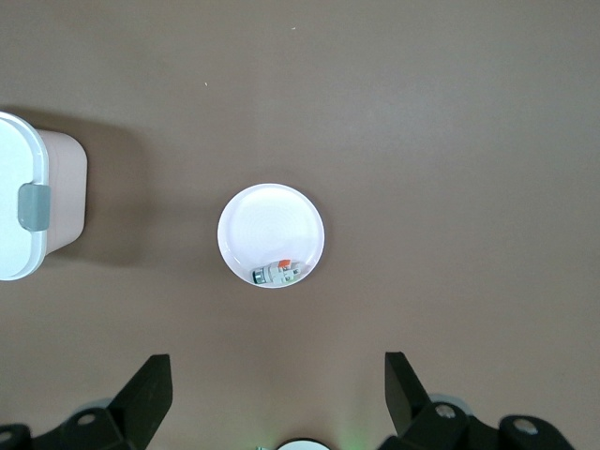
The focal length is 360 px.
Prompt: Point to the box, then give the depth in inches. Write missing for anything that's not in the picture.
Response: <19, 207>, 19 inches

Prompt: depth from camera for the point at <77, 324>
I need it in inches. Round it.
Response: Close to 28 inches.

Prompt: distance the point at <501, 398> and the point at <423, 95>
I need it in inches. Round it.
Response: Best guess: 23 inches.

